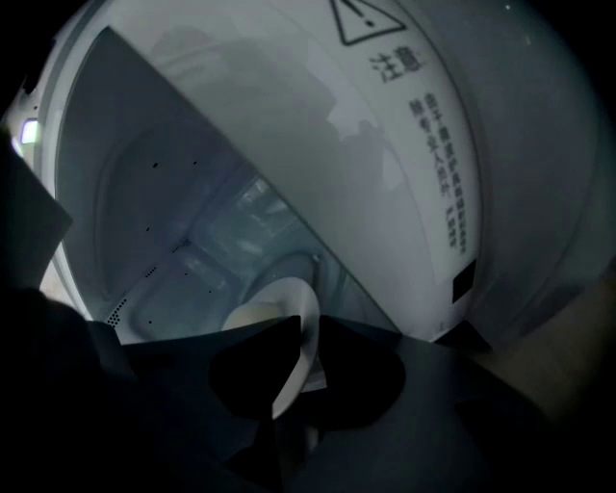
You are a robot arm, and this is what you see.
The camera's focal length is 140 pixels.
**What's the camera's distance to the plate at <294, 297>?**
12.7 cm

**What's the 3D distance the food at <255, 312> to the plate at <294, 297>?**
4.4 cm

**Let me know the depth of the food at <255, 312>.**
13.1 cm

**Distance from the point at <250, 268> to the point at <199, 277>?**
11.9 cm

